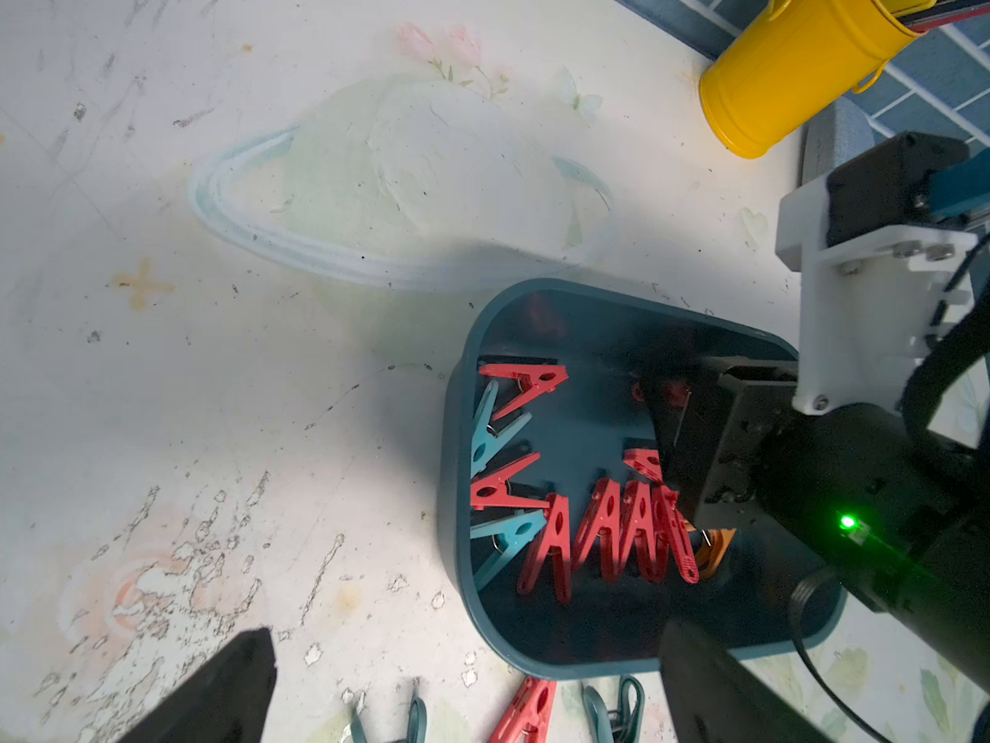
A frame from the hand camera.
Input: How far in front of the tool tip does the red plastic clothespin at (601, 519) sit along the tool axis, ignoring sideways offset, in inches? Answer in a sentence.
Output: The forward distance from the fingertips along the approach axis to the red plastic clothespin at (601, 519) is 4.9 in.
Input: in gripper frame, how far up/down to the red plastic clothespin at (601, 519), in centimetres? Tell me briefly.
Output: Shift 8.4 cm down.
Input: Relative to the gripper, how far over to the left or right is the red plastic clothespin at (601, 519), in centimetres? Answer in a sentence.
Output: The arm's lateral step to align the jaws with the red plastic clothespin at (601, 519) is 7.8 cm right.
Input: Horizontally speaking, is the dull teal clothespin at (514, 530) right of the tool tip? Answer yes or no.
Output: yes
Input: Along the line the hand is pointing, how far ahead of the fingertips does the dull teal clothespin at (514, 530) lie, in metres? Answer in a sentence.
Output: To be level with the dull teal clothespin at (514, 530), the gripper must still advance 0.109 m.
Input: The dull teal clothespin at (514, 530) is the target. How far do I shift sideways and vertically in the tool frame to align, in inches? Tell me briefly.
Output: Go 1.0 in right and 3.0 in down.
